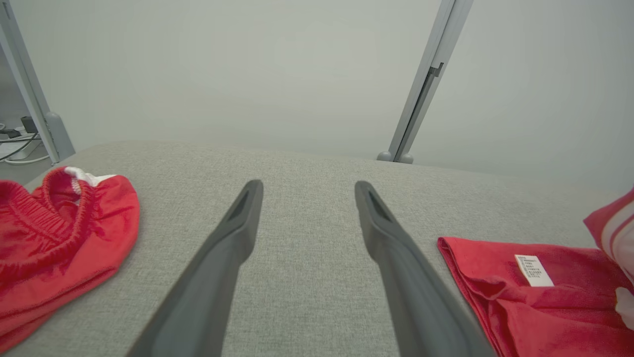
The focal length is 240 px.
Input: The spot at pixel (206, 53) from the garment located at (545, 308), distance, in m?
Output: approx 0.715 metres
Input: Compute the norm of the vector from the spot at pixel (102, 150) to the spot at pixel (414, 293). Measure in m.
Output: ~0.459 metres
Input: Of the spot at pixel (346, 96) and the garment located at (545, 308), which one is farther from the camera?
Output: It's the spot at pixel (346, 96).
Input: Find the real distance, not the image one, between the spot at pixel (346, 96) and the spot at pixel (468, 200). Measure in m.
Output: Roughly 0.396 metres in a straight line.
